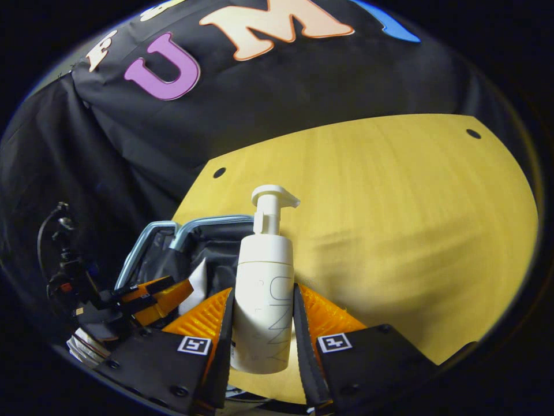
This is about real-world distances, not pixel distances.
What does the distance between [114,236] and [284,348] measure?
957mm

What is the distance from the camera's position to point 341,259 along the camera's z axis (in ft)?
0.762

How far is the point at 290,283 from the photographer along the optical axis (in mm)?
121

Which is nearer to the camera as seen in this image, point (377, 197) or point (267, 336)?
point (267, 336)

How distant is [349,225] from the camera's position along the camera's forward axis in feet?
0.859

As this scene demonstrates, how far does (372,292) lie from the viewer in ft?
0.599

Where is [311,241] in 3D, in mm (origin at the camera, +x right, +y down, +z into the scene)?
(52, 58, 271)

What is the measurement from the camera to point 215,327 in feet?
0.249

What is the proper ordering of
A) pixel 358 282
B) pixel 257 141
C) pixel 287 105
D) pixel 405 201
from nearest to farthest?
pixel 358 282 < pixel 405 201 < pixel 287 105 < pixel 257 141

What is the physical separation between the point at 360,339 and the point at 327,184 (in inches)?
12.18

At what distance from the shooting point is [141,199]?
0.709m

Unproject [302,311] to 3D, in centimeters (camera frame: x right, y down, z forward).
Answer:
(1.7, 7.1, 9.6)

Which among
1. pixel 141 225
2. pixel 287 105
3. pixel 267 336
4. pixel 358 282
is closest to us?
pixel 267 336

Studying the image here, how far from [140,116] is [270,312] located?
2.400 ft

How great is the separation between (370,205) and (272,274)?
0.220 m

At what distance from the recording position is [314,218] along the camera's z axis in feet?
0.974

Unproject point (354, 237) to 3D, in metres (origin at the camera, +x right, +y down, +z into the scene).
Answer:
(0.112, 0.046, 0.245)

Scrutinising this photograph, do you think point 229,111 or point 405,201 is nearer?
point 405,201

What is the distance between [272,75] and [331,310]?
0.652 m

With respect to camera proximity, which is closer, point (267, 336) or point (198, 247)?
point (267, 336)

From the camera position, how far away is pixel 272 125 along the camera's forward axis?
0.588 metres

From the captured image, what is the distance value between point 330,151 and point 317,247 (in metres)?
0.267

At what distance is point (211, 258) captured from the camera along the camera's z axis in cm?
31.3
